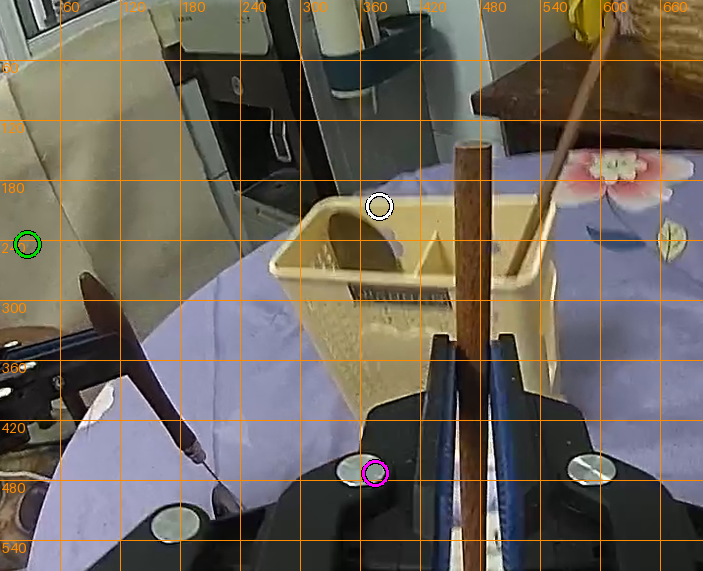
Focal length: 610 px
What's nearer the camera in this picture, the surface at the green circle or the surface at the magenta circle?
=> The surface at the magenta circle.
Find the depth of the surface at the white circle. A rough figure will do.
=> 34 cm.
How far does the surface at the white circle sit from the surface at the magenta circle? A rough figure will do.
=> 27 cm.
